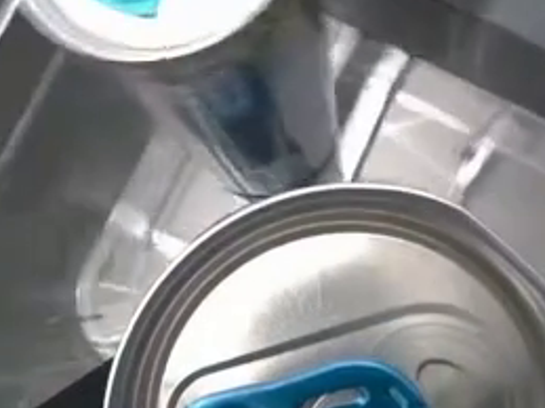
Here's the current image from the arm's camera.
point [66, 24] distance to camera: 10.9 centimeters
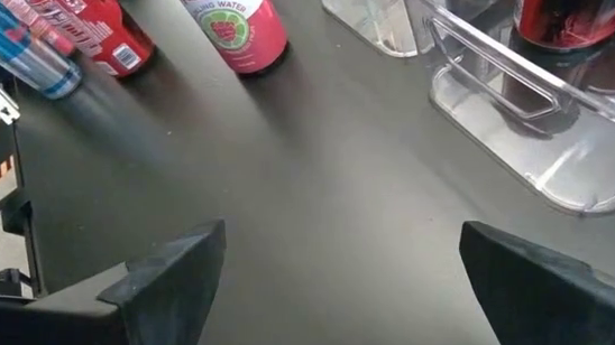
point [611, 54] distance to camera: 24.1 centimeters
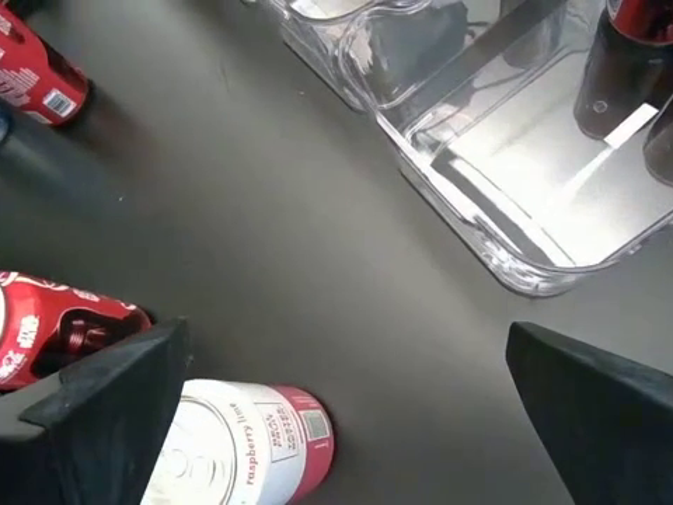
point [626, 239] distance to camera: 26.7 centimeters
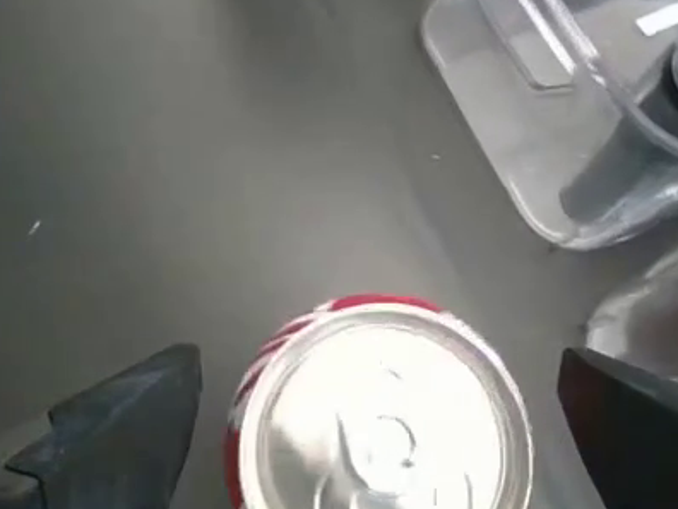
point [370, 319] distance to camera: 11.3 centimeters
